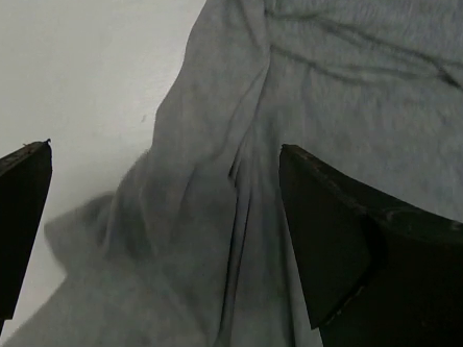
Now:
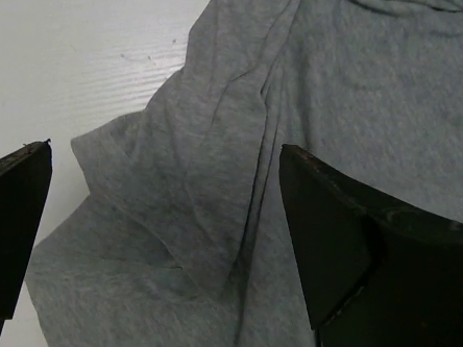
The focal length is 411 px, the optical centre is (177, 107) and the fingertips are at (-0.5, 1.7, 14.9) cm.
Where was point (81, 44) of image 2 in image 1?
[51, 126]
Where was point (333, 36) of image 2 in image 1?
[303, 110]
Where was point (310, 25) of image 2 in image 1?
[278, 100]
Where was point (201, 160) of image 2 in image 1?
[173, 245]
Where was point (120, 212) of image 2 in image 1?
[96, 296]
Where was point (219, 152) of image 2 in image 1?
[191, 237]
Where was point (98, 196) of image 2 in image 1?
[73, 281]
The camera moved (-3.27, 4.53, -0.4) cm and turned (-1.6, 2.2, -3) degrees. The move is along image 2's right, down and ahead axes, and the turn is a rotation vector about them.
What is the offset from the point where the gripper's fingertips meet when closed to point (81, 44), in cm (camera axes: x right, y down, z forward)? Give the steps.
Same point in image 1: (51, 126)
Lens distortion: small
Corrected for the turn = (51, 126) rotated by (1.6, -2.2, 3) degrees = (33, 108)
Shift in y = 108 − 44 = 64 px
Pixels from centre = 108 − 107 = 1 px
Depth = (focal length × move down − pixels from centre × move ahead) / shift = (411 × 4.53 − 1 × (-0.4)) / 64 = (1861.83 − (-0.4)) / 64 = 1862.23 / 64 = 29.1 cm
Right of the camera = (x − centre x) × depth / focal length = (81 − 177) × 29.1 / 411 = -6.8 cm
Down from the camera = (y − centre y) × depth / focal length = (44 − 107) × 29.1 / 411 = -4.5 cm
Offset = (right, down, depth) − fingertips = (-6.8, -4.5, 29.1) − (-0.5, 1.7, 14.9) = (-6.3, -6.2, 14.2) cm
Between the fingers? no
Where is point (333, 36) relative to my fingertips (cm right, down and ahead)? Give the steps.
Same point in image 1: (303, 110)
Lens distortion: small
Corrected for the turn = (303, 110) rotated by (1.6, -2.2, 3) degrees = (286, 105)
Shift in y = 105 − 36 = 69 px
Pixels from centre = 105 − 107 = -2 px
Depth = (focal length × move down − pixels from centre × move ahead) / shift = (411 × 4.53 − (-2) × (-0.4)) / 69 = (1861.83 − 0.8) / 69 = 1861.03 / 69 = 27.0 cm
Right of the camera = (x − centre x) × depth / focal length = (333 − 177) × 27.0 / 411 = 10.2 cm
Down from the camera = (y − centre y) × depth / focal length = (36 − 107) × 27.0 / 411 = -4.7 cm
Offset = (right, down, depth) − fingertips = (10.2, -4.7, 27.0) − (-0.5, 1.7, 14.9) = (10.7, -6.4, 12.1) cm
Between the fingers? no
